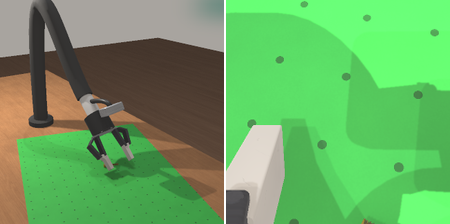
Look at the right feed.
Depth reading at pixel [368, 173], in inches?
6
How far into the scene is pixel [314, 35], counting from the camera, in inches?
7
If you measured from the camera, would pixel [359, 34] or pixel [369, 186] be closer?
pixel [369, 186]
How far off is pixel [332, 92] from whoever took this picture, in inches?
7
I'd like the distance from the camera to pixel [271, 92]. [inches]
7
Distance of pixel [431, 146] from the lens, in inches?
6
